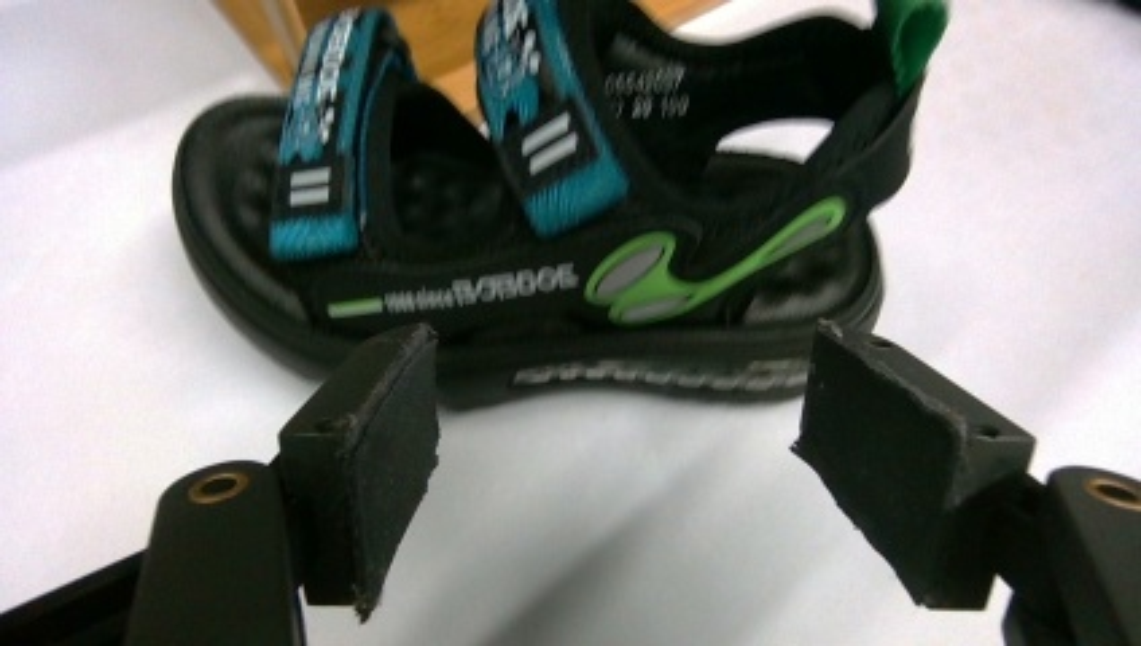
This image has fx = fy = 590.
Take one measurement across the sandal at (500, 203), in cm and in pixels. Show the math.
Physical span ≈ 16.5 cm
Edge pixels: (176, 203), (878, 203)
Span in the image = 878 − 176 = 702 px
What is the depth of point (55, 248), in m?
0.180
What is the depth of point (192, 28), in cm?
23.1
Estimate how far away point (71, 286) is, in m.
0.175
